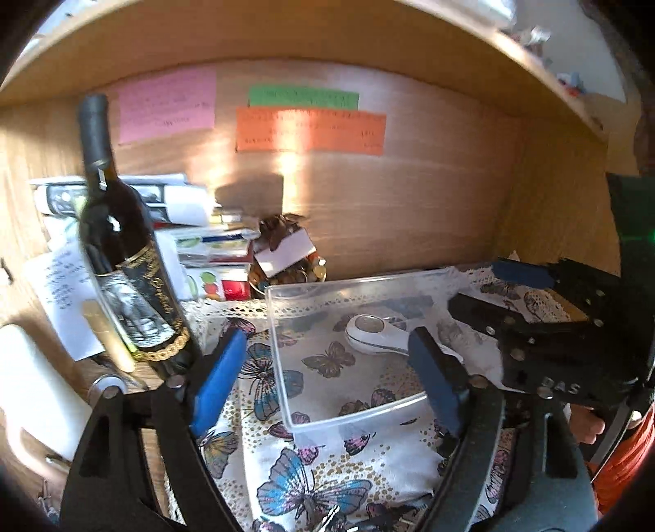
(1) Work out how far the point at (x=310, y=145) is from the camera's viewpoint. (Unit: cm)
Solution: Depth: 31.3 centimeters.
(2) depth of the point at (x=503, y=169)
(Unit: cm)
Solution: Close to 39.7 centimeters.
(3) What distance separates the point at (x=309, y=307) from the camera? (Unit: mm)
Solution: 322 millimeters or so.
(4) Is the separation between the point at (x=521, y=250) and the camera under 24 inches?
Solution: Yes.
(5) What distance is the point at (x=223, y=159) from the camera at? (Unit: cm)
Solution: Somewhere near 29.2 centimeters.
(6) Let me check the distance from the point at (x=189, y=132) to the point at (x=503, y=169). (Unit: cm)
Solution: It's about 55.7 centimeters.
